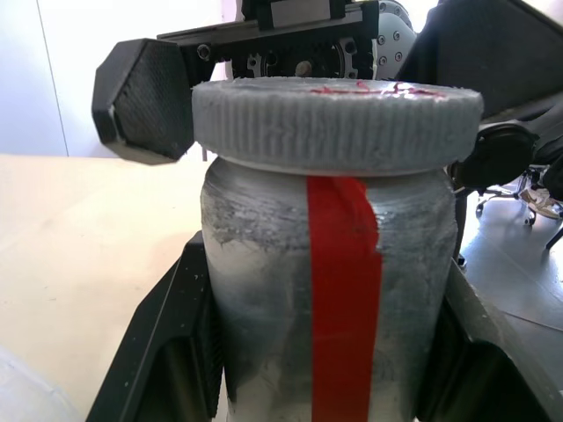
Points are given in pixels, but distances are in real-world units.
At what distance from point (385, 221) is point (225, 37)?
7.5 centimetres

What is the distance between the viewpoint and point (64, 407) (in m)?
0.179

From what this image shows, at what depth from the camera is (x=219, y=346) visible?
0.070 m

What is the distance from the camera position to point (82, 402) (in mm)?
182

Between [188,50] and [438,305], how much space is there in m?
0.085

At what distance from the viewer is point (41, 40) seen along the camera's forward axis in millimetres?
807

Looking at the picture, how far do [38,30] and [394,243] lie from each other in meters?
1.033

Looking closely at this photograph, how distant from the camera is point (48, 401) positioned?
181 mm

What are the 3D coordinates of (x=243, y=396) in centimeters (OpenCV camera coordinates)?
(-0.7, 3.7, 6.8)

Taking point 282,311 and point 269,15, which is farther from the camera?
point 269,15

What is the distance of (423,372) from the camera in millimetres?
65

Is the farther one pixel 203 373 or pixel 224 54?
pixel 224 54

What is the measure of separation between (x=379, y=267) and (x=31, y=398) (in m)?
0.215

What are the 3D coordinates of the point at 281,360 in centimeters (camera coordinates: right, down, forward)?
(0.0, 2.6, 6.0)

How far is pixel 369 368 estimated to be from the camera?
5.9 centimetres

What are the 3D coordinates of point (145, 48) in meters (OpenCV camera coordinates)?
(-0.026, -0.031, 0.067)

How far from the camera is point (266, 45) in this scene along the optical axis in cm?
9.8

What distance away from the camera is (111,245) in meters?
0.350

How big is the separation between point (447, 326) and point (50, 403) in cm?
20.8

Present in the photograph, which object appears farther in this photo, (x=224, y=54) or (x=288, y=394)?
(x=224, y=54)
